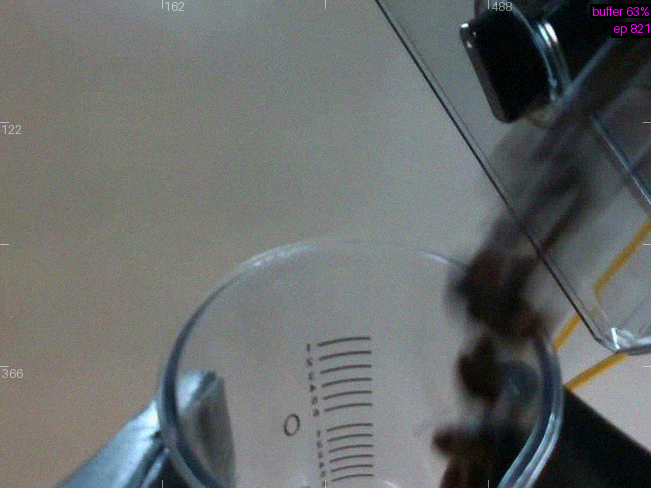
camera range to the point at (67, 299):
76.4 centimeters.
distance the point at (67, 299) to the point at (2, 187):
14.2 centimeters.
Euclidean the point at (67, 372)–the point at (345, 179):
40.9 centimeters.
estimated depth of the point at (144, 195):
79.9 centimeters.
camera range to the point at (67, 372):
75.2 centimeters.
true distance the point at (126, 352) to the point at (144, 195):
18.6 centimeters.
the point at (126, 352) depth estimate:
76.4 centimeters.
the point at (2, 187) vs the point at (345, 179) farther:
The point at (345, 179).
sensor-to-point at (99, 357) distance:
76.1 centimeters.
